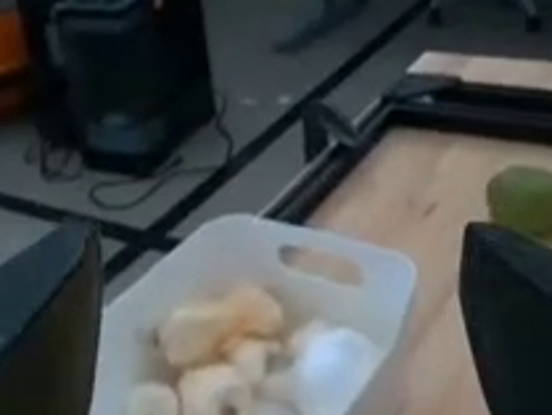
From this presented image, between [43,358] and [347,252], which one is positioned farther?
[347,252]

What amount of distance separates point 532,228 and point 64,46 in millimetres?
2064

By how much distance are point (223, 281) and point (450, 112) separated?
1.132 feet

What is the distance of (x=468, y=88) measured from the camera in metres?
0.815

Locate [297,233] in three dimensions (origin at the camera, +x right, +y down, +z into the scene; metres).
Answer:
(0.011, 0.015, 0.517)

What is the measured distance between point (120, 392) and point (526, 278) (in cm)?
41.0

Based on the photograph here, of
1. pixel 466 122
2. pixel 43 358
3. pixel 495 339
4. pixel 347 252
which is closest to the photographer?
pixel 43 358

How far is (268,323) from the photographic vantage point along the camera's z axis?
51.1 centimetres

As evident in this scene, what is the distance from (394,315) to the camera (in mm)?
472

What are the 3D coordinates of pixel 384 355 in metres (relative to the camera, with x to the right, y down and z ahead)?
(0.054, 0.074, 0.451)

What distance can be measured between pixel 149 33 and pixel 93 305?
94.47 inches

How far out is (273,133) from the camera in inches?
103.93

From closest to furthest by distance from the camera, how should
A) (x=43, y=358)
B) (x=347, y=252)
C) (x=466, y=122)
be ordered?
(x=43, y=358)
(x=347, y=252)
(x=466, y=122)

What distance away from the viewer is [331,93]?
2859 millimetres

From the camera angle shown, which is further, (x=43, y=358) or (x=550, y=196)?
(x=550, y=196)

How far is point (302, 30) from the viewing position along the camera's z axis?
11.022 ft

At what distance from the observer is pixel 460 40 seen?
314.7 centimetres

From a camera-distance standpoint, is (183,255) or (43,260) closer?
(43,260)

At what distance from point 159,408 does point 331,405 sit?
9.6 cm

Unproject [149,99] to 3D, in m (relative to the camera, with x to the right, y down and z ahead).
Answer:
(-0.375, -0.319, 2.479)

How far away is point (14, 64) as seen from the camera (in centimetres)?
273.1

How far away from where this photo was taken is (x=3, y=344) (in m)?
0.071
